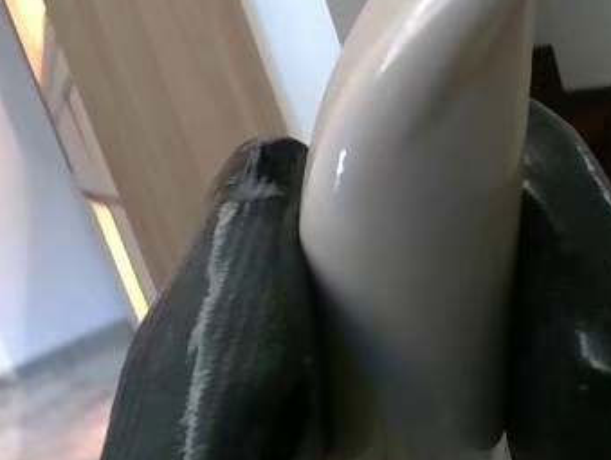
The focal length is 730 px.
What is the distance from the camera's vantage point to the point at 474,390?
7.1cm

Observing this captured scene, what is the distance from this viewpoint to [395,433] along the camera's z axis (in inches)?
2.87

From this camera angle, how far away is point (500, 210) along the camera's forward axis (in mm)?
60

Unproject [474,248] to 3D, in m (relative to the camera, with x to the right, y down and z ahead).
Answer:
(0.014, 0.001, 0.062)

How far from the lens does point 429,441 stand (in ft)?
0.241

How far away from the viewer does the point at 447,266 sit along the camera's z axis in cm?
6.3

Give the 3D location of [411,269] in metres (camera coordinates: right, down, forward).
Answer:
(0.009, 0.003, 0.064)

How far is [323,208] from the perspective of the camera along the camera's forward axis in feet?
0.210

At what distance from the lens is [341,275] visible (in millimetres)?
66

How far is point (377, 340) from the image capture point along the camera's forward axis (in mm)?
68

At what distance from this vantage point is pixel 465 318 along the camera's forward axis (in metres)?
0.065
